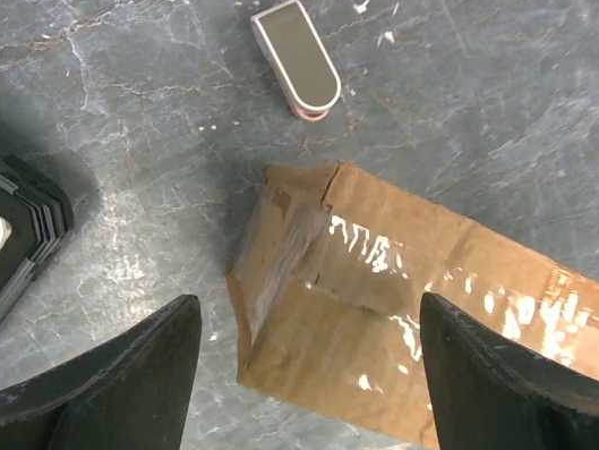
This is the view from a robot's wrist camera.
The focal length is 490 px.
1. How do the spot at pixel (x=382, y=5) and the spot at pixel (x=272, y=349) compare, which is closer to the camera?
The spot at pixel (x=272, y=349).
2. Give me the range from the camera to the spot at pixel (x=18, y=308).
About 29.3 centimetres.
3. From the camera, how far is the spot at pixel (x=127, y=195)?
About 29.6 centimetres.
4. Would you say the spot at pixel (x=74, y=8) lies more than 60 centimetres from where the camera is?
No.
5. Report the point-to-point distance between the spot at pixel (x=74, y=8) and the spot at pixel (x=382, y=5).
About 18.0 centimetres.
